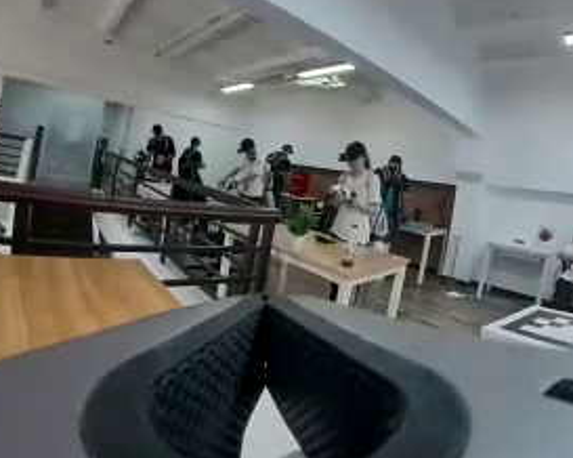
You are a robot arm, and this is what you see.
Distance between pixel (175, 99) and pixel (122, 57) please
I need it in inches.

I'd say 54.5 inches.

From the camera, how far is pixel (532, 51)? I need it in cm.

297.4 centimeters, roughly.

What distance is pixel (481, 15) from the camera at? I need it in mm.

Looks like 2610 millimeters.

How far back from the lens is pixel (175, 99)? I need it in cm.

Looks like 592.1 centimeters.

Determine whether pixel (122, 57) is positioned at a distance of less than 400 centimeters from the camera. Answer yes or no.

No

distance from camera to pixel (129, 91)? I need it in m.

It's about 5.430 meters away.

